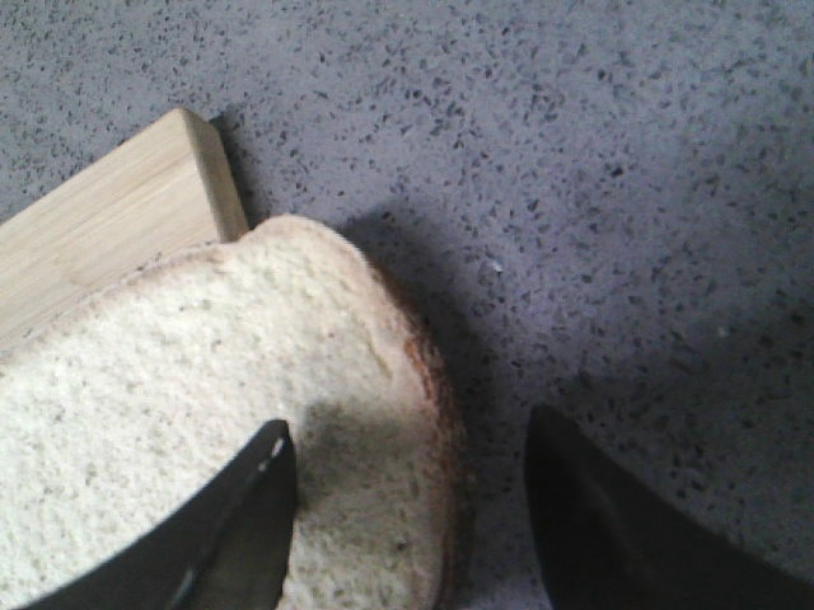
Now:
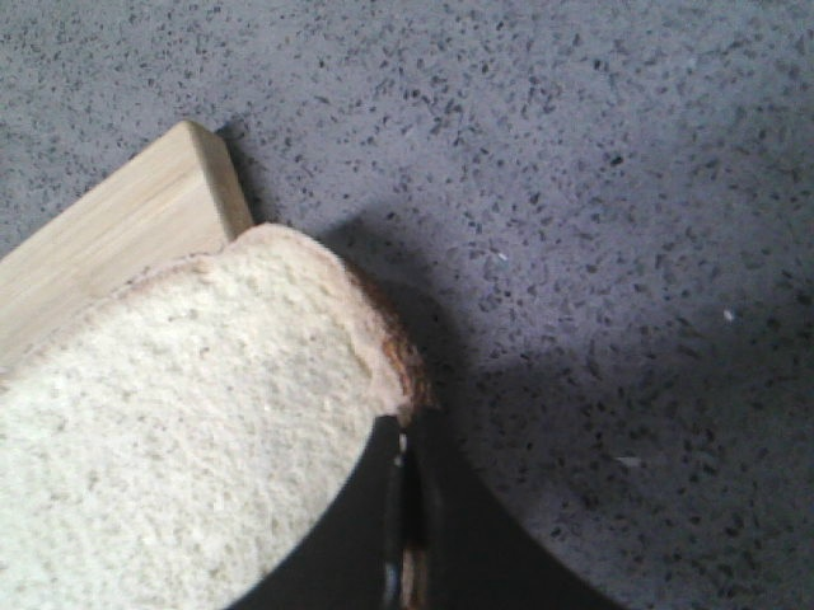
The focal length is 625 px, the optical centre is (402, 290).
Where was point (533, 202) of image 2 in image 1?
[531, 209]
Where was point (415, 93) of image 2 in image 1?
[416, 93]
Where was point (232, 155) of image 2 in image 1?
[225, 146]
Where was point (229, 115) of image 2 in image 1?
[224, 104]
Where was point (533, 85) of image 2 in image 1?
[536, 92]
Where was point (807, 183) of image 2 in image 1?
[804, 204]
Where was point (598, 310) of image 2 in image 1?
[592, 321]
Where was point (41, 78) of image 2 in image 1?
[30, 56]
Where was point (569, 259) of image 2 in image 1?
[564, 268]
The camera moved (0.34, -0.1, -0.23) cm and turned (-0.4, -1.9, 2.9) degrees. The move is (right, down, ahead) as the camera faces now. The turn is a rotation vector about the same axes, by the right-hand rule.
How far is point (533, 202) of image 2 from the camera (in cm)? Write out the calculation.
In image 1: (531, 209)
Lens distortion: small
Corrected for the turn = (531, 209) rotated by (0.4, 1.9, -2.9) degrees = (548, 197)
Disparity in x = 548 − 533 = 15 px
Pixels from centre = 548 − 402 = 146 px
Depth = (focal length × move right − pixels from centre × move ahead) / disparity = (625 × 0.34 − 146 × (-0.23)) / 15 = (212.5 − (-33.58)) / 15 = 246.08 / 15 = 16.4 cm
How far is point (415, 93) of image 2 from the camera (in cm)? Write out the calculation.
In image 1: (416, 93)
Lens distortion: small
Corrected for the turn = (416, 93) rotated by (0.4, 1.9, -2.9) degrees = (427, 87)
Disparity in x = 427 − 415 = 12 px
Pixels from centre = 427 − 402 = 25 px
Depth = (focal length × move right − pixels from centre × move ahead) / disparity = (625 × 0.34 − 25 × (-0.23)) / 12 = (212.5 − (-5.75)) / 12 = 218.25 / 12 = 18.2 cm
